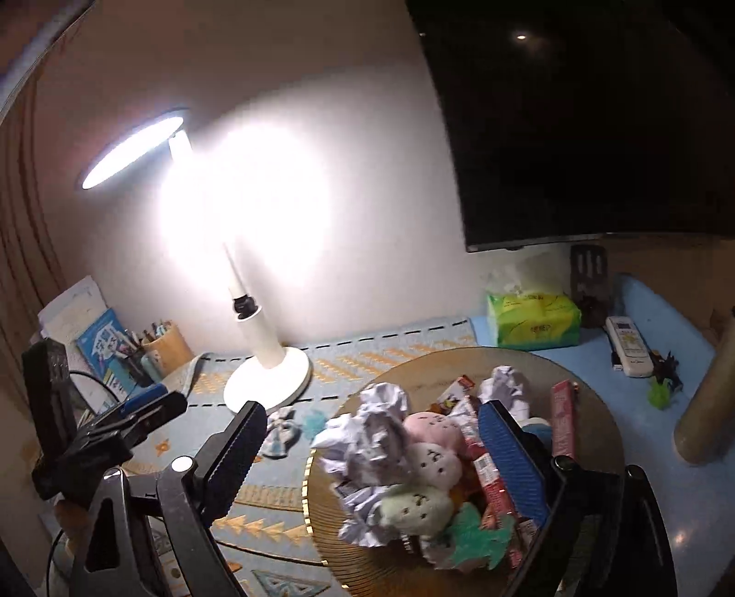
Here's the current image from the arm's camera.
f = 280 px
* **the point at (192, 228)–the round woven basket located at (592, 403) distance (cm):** 60.8
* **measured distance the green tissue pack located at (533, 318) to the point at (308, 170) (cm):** 38.0
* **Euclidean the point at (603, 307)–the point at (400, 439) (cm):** 42.3
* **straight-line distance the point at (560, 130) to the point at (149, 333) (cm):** 77.8
